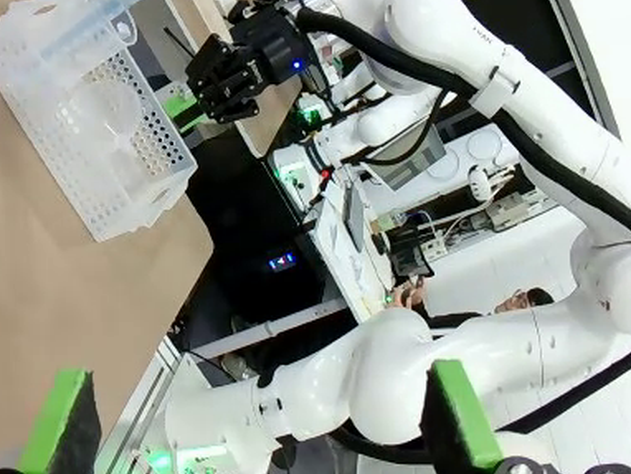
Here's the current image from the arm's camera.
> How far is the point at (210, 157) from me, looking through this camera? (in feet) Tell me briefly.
Depth: 7.1 ft.
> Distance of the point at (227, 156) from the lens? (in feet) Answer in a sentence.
Its depth is about 6.9 ft.
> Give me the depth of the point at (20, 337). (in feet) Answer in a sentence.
I'd estimate 1.6 ft.
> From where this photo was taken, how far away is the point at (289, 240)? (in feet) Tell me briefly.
Looks like 9.1 ft.
